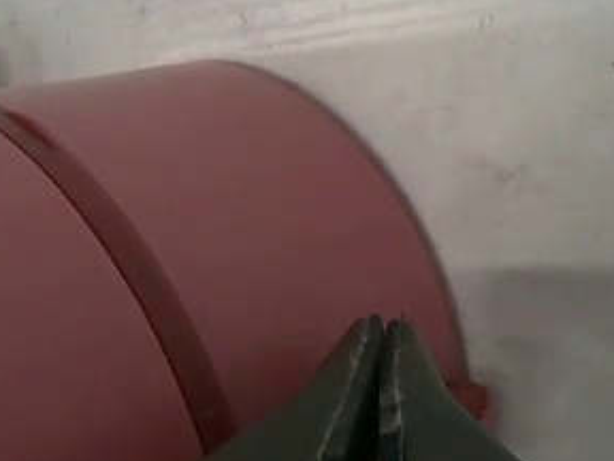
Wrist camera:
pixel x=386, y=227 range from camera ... 0.176m
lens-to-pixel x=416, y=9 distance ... 0.169m
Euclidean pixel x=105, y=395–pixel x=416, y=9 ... 0.097m
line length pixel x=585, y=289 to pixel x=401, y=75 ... 0.059m
